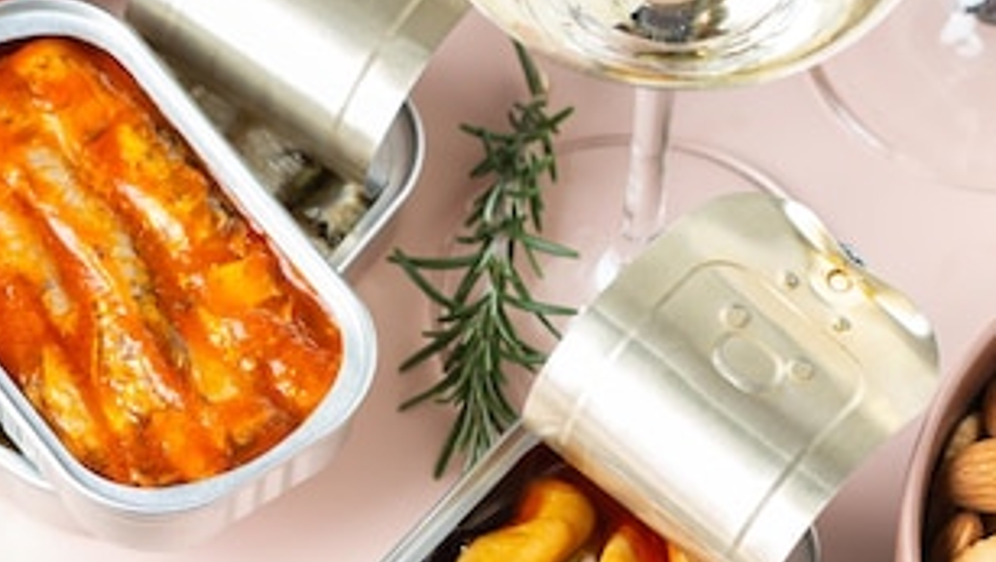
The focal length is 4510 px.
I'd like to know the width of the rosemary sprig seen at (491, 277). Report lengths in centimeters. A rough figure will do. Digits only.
4

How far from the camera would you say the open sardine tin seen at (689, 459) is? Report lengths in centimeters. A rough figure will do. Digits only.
79

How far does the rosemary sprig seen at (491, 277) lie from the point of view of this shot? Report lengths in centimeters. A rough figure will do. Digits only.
85

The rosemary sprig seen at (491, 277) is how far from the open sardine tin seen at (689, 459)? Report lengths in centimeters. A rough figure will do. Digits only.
7

